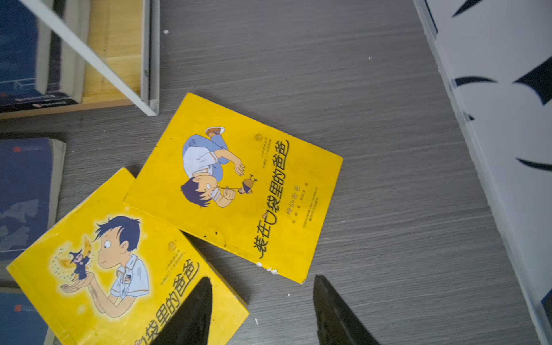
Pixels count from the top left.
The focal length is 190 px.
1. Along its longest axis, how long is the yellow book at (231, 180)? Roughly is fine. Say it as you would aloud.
Two hundred ten millimetres
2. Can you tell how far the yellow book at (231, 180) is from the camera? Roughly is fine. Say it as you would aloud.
Two hundred twenty-five millimetres
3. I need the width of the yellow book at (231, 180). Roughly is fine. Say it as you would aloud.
One hundred forty-three millimetres
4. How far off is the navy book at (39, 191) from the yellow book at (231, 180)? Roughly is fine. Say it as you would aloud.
Two hundred twenty-seven millimetres
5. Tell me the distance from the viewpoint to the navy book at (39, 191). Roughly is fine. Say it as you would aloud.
Two hundred twenty-eight millimetres
